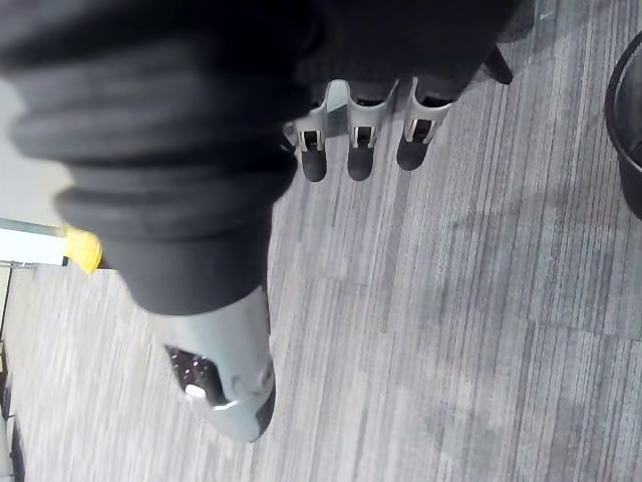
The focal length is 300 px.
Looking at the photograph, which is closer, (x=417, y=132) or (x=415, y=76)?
(x=415, y=76)

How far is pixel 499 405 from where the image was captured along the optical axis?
0.52 metres

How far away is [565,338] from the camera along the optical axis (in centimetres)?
47.3

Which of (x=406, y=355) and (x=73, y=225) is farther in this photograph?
(x=406, y=355)

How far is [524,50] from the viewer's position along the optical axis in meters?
0.57

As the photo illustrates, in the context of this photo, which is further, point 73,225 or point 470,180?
point 470,180

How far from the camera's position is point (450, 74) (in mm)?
60

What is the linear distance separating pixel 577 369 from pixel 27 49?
0.64 meters

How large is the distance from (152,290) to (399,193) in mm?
717

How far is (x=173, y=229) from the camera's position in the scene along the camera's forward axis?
0.05 meters

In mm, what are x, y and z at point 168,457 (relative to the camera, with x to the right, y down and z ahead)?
(-578, 832, 1250)

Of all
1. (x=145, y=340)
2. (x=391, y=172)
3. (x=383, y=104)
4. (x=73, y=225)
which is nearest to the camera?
(x=73, y=225)

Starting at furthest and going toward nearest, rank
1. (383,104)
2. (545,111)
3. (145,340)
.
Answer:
(145,340) → (545,111) → (383,104)

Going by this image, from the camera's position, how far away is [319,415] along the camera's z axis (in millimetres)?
771

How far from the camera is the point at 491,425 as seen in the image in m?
0.52

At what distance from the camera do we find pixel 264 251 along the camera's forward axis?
0.201ft

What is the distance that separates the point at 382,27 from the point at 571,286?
0.59 metres

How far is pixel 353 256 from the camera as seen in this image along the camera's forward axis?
77.8 cm

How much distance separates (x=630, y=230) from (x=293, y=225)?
2.427 feet

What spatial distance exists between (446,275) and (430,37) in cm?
62.2

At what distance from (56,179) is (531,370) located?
1479 mm

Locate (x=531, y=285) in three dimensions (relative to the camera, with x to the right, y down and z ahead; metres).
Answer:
(0.373, 0.055, 0.514)

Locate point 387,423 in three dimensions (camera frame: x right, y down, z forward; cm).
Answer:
(16.4, 35.9, 64.5)
